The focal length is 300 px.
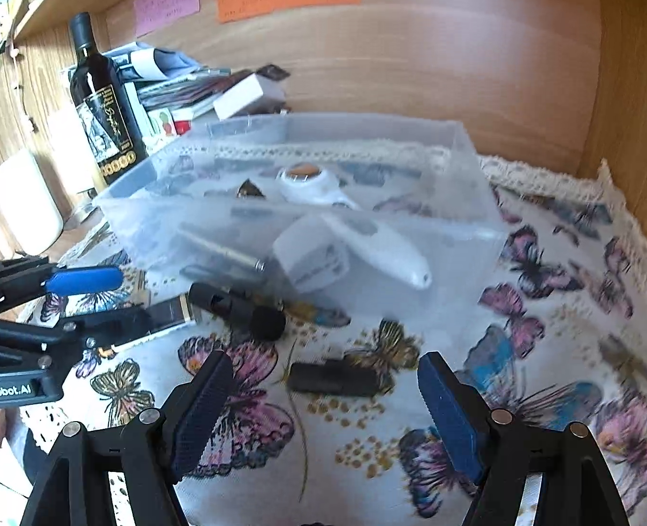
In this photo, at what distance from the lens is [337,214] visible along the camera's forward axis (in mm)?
121

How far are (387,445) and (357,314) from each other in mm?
77

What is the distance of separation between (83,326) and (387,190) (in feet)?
0.846

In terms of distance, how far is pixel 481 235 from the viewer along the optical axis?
4.10 inches

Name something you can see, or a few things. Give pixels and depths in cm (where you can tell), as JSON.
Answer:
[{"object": "white jug", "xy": [21, 205]}, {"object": "dark wine bottle", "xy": [101, 98], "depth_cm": 23.6}, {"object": "small black block", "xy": [332, 378], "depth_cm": 13.8}, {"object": "black cylinder", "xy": [236, 309], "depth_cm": 15.6}, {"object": "clear plastic bin", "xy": [140, 213]}]

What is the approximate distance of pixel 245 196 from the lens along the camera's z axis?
0.233m

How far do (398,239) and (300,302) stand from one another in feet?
0.263

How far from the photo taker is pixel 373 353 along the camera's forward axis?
14.9cm

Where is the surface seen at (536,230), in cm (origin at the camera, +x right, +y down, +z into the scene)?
(18.9, -3.2, 21.2)

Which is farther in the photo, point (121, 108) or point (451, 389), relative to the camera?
point (121, 108)

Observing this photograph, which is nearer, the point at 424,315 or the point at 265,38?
the point at 424,315

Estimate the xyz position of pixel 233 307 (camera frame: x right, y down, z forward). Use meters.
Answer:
(-0.050, 0.024, 0.157)

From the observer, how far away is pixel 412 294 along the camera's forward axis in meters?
0.144

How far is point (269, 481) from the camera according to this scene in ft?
0.334

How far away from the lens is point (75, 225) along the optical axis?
323mm

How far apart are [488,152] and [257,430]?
0.405 metres

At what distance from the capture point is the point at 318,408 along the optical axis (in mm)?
129

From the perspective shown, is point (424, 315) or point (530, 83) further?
point (530, 83)
